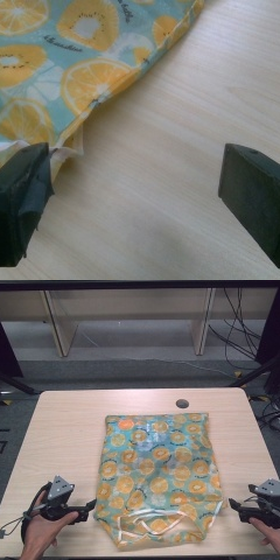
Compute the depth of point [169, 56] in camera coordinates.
21.1 centimeters from the camera.
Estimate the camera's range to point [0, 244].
Roughly 6.3 centimeters.
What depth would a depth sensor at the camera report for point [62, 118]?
Somewhere near 14.4 centimeters.
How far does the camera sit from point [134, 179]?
Estimated at 15.3 centimeters.
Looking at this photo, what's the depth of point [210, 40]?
22.6 centimeters.
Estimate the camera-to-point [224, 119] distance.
I'd estimate 18.2 centimeters.
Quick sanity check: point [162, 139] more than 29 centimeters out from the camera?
Nope
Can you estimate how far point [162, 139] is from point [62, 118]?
Somewhere around 6.6 centimeters.
